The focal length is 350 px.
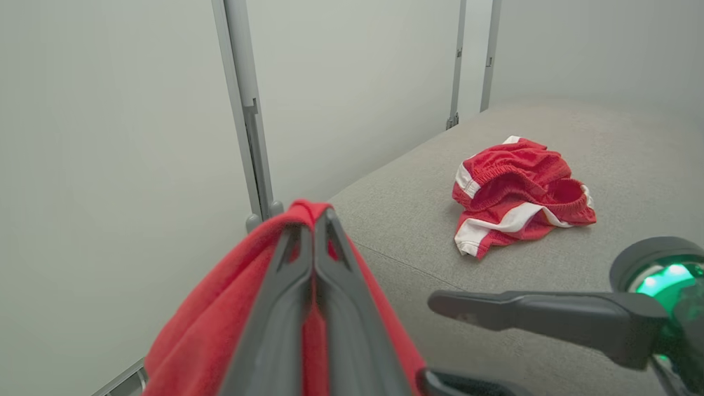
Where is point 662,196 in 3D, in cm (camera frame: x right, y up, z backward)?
(46.9, 0.2, -54.1)

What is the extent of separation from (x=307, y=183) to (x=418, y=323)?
56.4 cm

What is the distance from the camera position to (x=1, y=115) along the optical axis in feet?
1.285

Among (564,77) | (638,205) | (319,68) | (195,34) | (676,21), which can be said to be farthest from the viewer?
(564,77)

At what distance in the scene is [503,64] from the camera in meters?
1.353

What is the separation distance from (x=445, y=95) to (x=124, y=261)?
51.05 inches

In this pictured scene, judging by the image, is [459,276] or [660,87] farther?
[660,87]

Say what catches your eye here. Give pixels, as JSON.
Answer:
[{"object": "red cloth", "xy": [188, 352]}]

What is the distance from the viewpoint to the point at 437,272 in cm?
44.9

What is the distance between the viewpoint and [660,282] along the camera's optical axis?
0.472 feet

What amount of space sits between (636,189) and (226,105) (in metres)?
0.723

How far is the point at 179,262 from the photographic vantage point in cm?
66.2

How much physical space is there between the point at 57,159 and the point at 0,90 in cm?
11.0

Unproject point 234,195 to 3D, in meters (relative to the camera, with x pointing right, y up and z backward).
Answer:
(-0.260, 0.006, -0.743)

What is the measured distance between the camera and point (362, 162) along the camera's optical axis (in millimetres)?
1118

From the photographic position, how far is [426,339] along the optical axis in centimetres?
45.2

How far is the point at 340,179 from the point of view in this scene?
104.8 cm

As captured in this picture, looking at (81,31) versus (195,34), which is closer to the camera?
(81,31)
